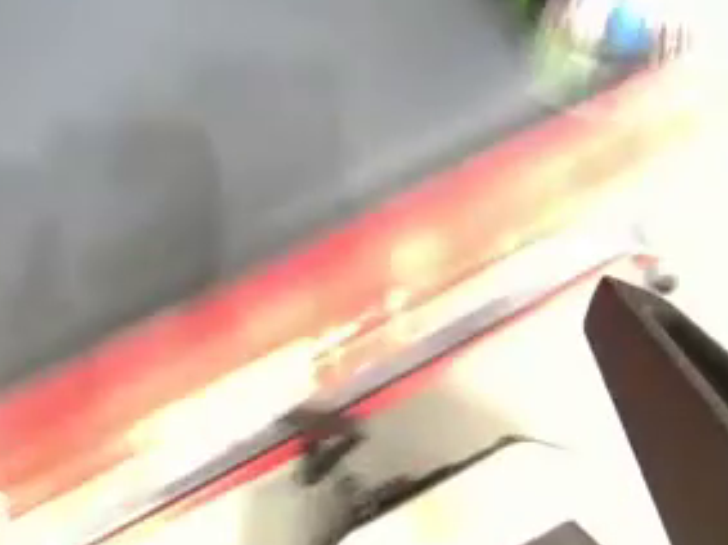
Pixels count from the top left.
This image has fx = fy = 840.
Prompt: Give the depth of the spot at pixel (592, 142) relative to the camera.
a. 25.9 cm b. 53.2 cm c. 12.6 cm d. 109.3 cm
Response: a

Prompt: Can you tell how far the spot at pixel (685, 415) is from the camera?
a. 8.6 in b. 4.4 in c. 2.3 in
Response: b

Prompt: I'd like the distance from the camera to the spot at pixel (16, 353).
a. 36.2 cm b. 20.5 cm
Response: b

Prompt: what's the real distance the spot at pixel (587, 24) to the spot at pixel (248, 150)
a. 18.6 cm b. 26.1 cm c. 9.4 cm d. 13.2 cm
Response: c

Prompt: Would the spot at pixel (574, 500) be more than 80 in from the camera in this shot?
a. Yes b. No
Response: b

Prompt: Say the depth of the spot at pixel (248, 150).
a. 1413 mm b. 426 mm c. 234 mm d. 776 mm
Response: c

